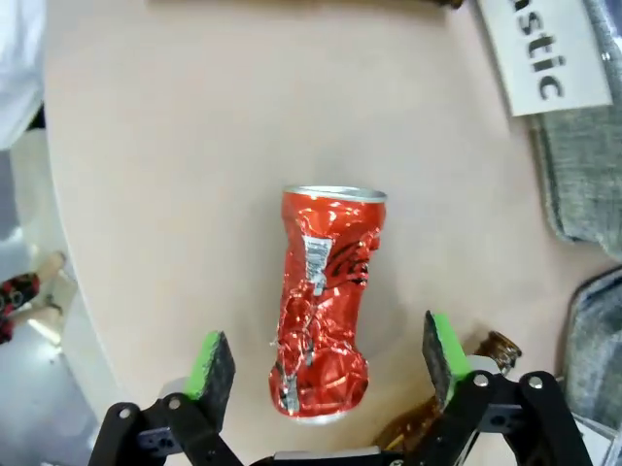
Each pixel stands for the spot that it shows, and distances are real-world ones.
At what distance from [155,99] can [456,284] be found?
0.218 metres

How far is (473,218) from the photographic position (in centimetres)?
19.6

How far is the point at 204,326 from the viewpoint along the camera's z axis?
215 mm

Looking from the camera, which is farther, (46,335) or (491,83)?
(46,335)

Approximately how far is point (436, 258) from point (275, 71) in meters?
0.145

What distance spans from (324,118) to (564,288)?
0.650 ft

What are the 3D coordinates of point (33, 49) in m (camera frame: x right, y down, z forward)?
(-0.227, -0.154, 0.192)

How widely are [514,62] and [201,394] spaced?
0.725 ft

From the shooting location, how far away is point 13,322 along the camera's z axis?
992 mm

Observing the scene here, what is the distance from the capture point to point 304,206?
0.500 feet

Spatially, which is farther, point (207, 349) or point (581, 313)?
point (581, 313)

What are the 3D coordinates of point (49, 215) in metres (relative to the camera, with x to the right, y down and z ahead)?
(-1.125, -0.100, 1.220)

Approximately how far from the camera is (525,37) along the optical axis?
144 millimetres

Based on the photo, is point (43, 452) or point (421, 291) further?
point (43, 452)

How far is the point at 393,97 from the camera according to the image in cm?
18.8

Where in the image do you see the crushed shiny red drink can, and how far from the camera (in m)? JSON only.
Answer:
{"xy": [325, 300], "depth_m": 0.162}

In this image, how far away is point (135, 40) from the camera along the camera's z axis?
187mm

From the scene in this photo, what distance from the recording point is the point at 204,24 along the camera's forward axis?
7.27 inches
